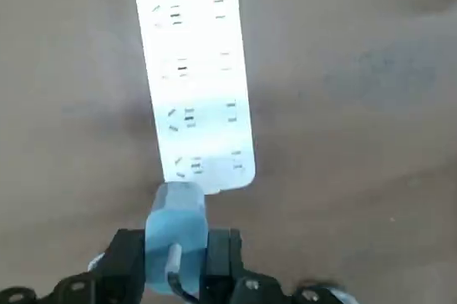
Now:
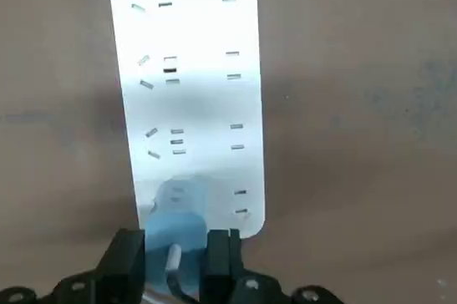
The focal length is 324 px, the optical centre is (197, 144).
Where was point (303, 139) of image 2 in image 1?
[280, 114]
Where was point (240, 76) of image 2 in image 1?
[230, 69]
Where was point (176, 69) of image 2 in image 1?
[186, 67]
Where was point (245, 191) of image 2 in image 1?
[239, 152]
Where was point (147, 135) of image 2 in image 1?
[168, 114]
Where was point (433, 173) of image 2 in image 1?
[377, 134]
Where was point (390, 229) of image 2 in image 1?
[350, 179]
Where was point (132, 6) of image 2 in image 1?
[155, 25]
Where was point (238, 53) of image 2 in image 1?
[228, 53]
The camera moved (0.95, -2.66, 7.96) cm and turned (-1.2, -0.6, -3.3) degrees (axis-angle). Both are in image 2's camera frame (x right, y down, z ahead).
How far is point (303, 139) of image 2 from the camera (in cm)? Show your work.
Match in image 1: (280, 114)
Lens distortion: small
With the camera's turn undone = (280, 114) rotated by (1.2, 0.6, 3.3) degrees = (286, 112)
Shift in y = 112 - 139 = -27 px
Pixels from centre = 112 - 144 = -32 px
Depth = (focal length · move down - pixels from centre · move ahead) / shift = (324 · (-2.66) - (-32) · 7.96) / (-27) = (-861.84 - (-254.72)) / (-27) = -607.12 / (-27) = 22.5 cm
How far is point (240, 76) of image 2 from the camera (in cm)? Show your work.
Match in image 1: (230, 69)
Lens distortion: small
With the camera's turn undone = (230, 69) rotated by (1.2, 0.6, 3.3) degrees = (238, 64)
Shift in y = 64 - 76 = -12 px
Pixels from centre = 64 - 144 = -80 px
Depth = (focal length · move down - pixels from centre · move ahead) / shift = (324 · (-2.66) - (-80) · 7.96) / (-12) = (-861.84 - (-636.8)) / (-12) = -225.04 / (-12) = 18.8 cm
